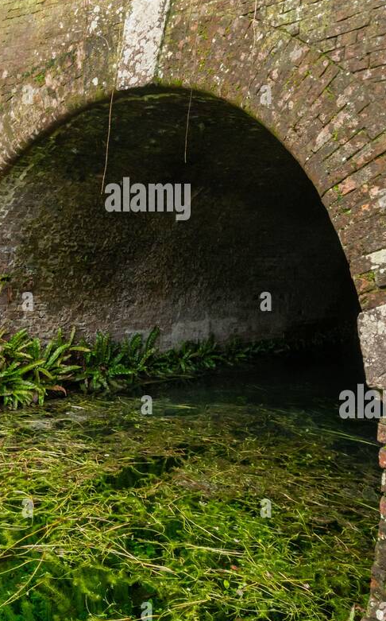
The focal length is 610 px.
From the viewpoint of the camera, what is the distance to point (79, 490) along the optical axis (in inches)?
192

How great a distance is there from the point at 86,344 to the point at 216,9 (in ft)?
15.3

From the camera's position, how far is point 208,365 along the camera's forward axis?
934 cm

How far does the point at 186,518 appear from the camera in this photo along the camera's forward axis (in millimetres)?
4560

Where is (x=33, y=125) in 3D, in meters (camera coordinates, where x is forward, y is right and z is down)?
(5.35, -1.45, -1.69)

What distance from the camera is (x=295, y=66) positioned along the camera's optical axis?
3.58m

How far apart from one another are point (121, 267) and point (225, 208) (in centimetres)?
157

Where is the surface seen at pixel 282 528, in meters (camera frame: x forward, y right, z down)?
(4.54, 0.61, 1.49)

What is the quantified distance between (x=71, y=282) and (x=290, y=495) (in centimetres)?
360

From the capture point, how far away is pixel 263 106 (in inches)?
148

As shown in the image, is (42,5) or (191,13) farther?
(42,5)

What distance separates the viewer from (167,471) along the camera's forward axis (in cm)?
545

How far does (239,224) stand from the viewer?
333 inches

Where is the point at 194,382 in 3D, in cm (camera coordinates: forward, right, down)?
(880, 2, 98)

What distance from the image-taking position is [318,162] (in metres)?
3.46

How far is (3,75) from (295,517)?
183 inches

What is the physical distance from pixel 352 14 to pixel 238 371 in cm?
684

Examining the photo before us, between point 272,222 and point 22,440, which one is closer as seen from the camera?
point 22,440

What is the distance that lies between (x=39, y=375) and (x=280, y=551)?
3728mm

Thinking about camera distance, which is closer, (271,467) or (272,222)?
(271,467)

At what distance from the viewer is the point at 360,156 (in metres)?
3.26

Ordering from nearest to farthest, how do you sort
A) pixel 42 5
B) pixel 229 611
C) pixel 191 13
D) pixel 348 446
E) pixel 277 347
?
pixel 229 611, pixel 191 13, pixel 42 5, pixel 348 446, pixel 277 347

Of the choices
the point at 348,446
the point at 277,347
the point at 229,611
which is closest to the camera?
the point at 229,611
